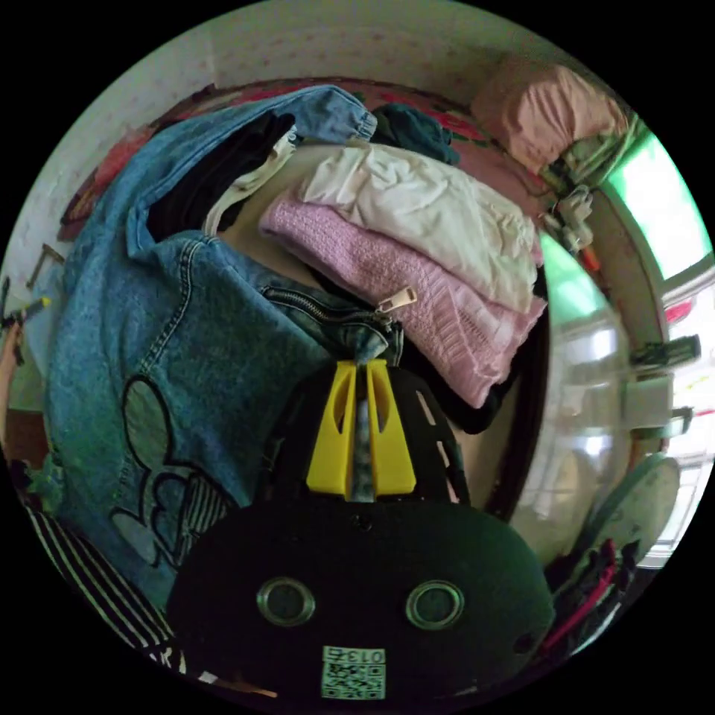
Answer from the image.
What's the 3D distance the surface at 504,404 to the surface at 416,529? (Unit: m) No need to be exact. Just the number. 0.26
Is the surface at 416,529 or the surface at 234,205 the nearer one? surface at 416,529
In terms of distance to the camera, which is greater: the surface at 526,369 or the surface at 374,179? surface at 526,369
